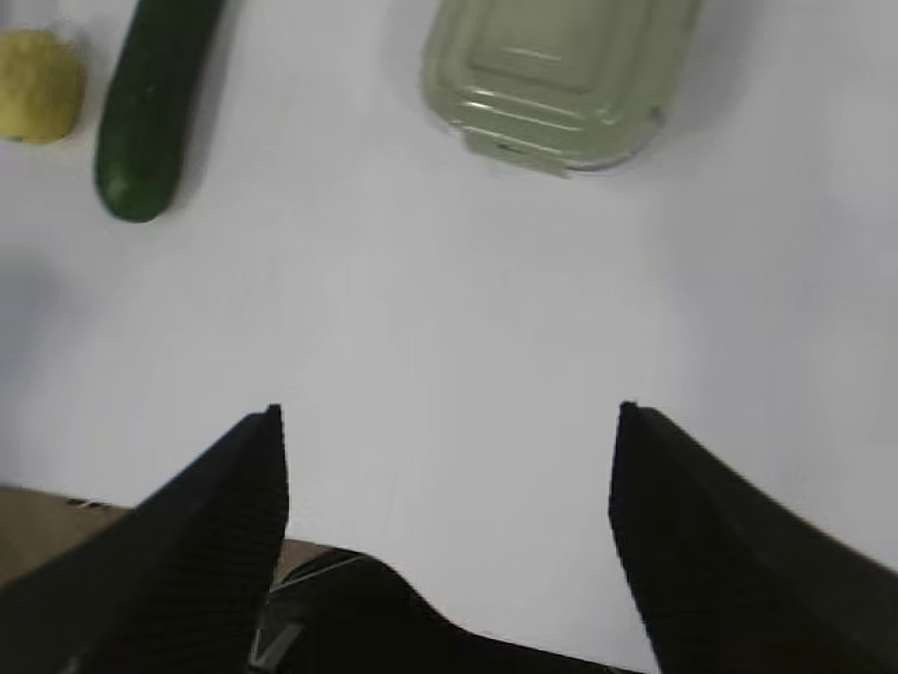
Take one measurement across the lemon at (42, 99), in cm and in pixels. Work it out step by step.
True span ≈ 6.5 cm
Opposite edges: (42, 31), (42, 142)
Span in pixels = 142 − 31 = 111 px
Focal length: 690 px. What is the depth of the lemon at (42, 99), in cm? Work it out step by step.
Distance = focal length × true span / span in pixels = 690 × 6.5 / 111 = 40.4 cm
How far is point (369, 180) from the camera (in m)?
0.37
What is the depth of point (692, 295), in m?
0.31
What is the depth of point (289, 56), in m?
0.39
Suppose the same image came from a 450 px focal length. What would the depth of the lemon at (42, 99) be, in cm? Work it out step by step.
Distance = focal length × true span / span in pixels = 450 × 6.5 / 111 = 26.4 cm
